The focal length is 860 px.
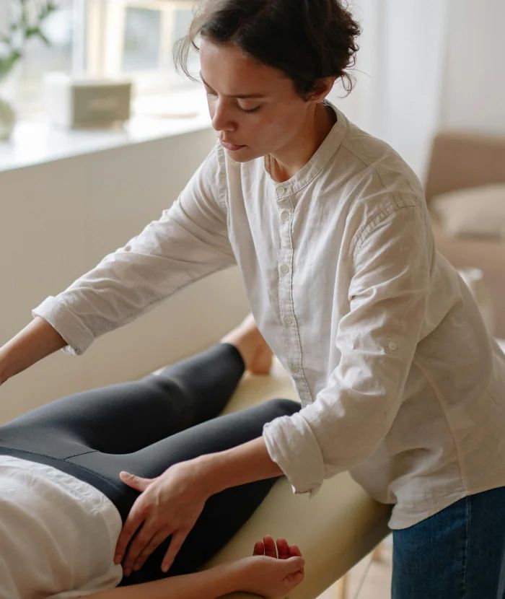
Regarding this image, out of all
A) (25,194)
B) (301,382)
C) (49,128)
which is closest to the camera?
(301,382)

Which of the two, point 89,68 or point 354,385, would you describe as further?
point 89,68

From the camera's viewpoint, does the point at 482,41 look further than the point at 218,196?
Yes

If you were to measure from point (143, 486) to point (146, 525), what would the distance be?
0.29ft

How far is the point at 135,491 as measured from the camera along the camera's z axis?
1.24 m

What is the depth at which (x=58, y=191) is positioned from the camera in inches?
83.7

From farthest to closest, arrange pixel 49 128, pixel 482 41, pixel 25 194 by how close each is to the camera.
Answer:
pixel 482 41 → pixel 49 128 → pixel 25 194

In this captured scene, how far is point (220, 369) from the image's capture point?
176 cm

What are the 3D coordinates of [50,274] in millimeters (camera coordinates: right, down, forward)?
(-508, -63, 2156)

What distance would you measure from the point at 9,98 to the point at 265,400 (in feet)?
4.11

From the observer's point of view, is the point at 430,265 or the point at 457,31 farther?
the point at 457,31

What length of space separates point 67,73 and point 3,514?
6.78ft

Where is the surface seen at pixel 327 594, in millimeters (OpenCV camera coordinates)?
(170, 666, 1935)

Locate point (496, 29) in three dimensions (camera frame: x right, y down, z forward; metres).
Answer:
(0.88, -0.97, 3.09)

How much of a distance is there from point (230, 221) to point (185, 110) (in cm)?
155

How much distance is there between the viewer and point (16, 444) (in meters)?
1.29

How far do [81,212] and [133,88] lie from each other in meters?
0.66

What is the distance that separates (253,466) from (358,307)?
0.24m

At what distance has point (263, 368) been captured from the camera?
191cm

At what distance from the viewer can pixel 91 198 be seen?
2248 millimetres

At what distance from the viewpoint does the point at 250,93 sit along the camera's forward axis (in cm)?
107

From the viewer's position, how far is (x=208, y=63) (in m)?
1.08

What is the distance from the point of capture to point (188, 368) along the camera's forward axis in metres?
1.71
